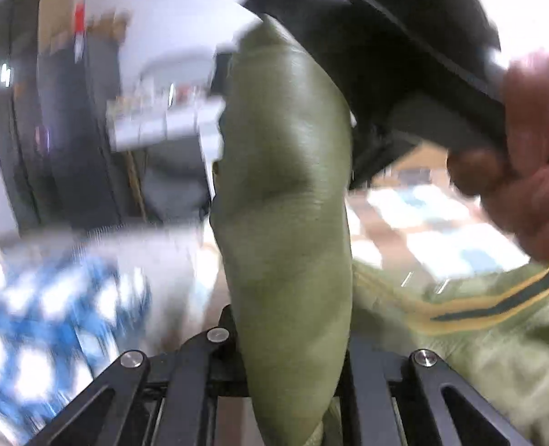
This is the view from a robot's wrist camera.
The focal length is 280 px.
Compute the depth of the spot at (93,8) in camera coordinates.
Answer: Approximately 1.434 meters.
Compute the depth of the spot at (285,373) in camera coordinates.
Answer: Approximately 0.066 meters.
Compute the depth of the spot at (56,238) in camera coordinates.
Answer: Approximately 1.641 meters.
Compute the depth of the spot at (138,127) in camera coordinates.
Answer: Approximately 1.470 meters.
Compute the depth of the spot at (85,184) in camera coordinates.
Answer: Approximately 1.578 meters.
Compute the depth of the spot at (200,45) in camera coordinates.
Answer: Approximately 1.678 meters.
